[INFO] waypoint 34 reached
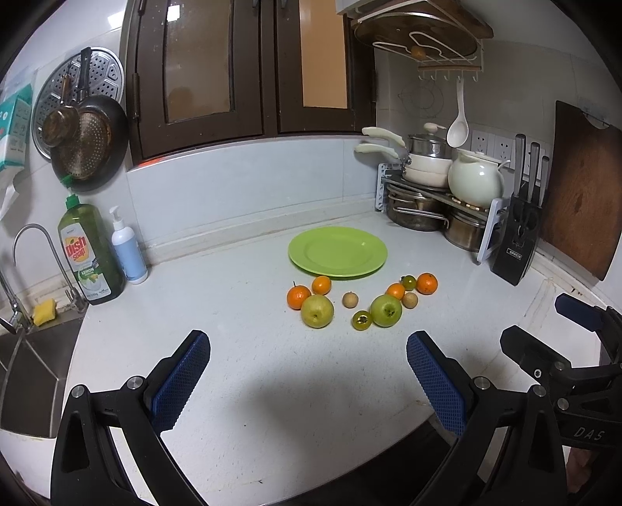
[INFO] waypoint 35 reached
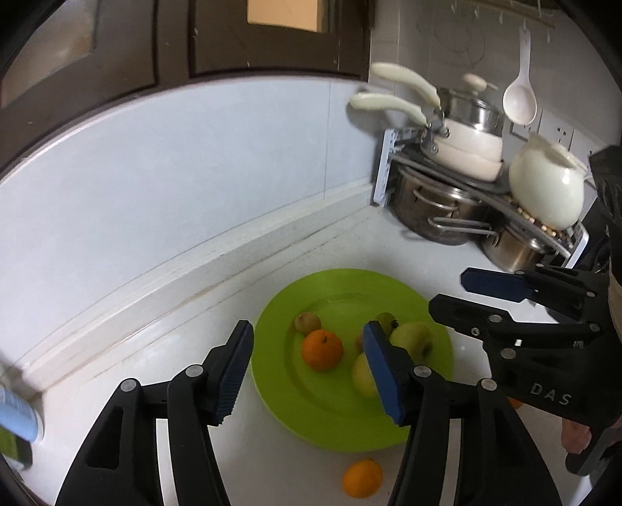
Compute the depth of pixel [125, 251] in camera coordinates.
Measured from the camera, pixel [125, 251] is 20.5 cm away.

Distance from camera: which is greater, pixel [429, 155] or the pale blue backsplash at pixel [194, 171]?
Of pixel [429, 155] and the pale blue backsplash at pixel [194, 171], the more distant from the viewpoint is pixel [429, 155].

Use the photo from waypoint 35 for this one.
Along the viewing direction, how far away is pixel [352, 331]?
The distance from the camera to pixel [352, 331] is 26.1 cm.

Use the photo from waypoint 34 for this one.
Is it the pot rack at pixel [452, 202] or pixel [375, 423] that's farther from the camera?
When the pot rack at pixel [452, 202] and pixel [375, 423] are compared by camera distance, the farther is the pot rack at pixel [452, 202].

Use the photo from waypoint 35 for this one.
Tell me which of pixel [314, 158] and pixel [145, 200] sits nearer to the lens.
Between pixel [314, 158] and pixel [145, 200], the one closer to the camera is pixel [145, 200].

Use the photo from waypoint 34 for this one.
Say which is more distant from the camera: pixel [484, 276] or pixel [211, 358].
Seen from the camera, of pixel [484, 276] and pixel [211, 358] the further one is pixel [484, 276].

